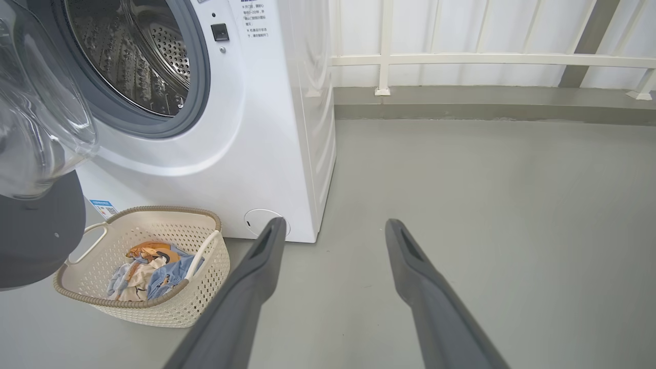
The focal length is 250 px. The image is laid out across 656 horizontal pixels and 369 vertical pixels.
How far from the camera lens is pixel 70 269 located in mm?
468

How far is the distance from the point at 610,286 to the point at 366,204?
539 millimetres

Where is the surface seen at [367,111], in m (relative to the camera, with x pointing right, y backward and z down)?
(0.183, -1.176, -0.319)

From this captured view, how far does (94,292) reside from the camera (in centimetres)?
50.1

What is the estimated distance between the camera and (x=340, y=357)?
43.1 centimetres

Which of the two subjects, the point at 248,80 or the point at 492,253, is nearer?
the point at 248,80

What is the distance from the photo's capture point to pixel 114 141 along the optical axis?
505 mm

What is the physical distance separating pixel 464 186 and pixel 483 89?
715mm

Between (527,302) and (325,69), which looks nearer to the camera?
(527,302)

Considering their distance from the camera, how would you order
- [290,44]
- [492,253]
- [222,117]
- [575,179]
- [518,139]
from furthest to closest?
1. [518,139]
2. [575,179]
3. [492,253]
4. [222,117]
5. [290,44]

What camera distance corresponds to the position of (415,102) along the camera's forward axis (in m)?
1.14

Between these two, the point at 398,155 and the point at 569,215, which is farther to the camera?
the point at 398,155

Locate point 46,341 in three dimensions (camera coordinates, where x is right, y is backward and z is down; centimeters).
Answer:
(-56.9, -47.8, 32.5)

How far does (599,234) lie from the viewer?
0.58 metres

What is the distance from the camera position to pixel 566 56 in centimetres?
98.8

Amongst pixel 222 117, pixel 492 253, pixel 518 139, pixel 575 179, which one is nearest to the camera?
pixel 222 117

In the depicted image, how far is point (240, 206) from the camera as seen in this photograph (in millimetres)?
553

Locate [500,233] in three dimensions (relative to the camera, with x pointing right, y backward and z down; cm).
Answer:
(41.5, -60.8, 12.5)

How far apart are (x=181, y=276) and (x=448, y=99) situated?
117.9 cm

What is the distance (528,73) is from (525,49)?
0.770 ft

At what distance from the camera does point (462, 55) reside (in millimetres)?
1049

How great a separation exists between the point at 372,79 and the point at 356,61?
0.15m

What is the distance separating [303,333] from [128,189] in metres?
0.49
